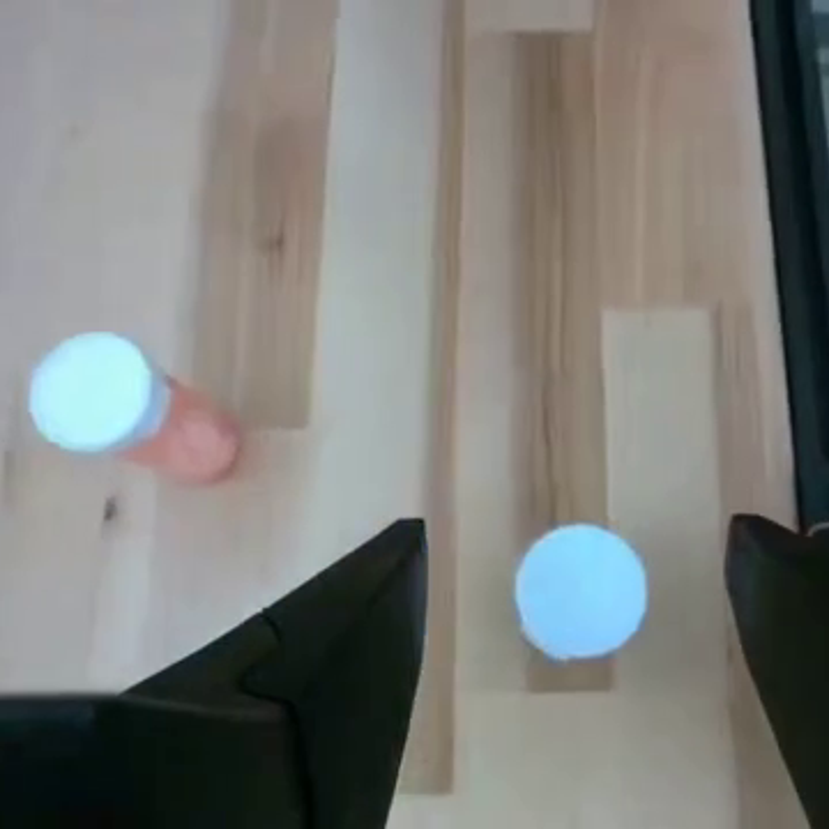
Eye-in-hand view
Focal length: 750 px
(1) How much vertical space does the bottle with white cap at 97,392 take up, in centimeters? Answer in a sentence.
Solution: As it sits, the bottle with white cap at 97,392 is 6.2cm tall.
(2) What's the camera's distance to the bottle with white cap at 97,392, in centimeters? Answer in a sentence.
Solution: Seen from the camera, the bottle with white cap at 97,392 lies at a depth of 16.0cm.
